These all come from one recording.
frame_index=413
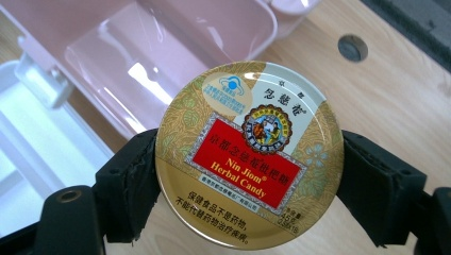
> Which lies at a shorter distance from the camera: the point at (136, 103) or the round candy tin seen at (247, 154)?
the round candy tin seen at (247, 154)
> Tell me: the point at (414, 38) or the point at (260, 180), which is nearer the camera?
the point at (260, 180)
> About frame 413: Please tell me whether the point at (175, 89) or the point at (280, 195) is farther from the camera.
the point at (175, 89)
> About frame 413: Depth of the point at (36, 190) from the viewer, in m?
0.252 meters
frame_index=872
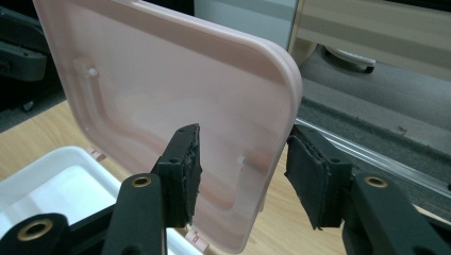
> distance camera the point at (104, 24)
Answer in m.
0.193 meters
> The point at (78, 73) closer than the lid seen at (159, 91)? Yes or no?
no
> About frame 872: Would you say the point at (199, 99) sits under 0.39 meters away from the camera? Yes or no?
yes
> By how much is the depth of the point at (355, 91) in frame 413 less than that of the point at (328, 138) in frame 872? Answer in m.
0.895 meters
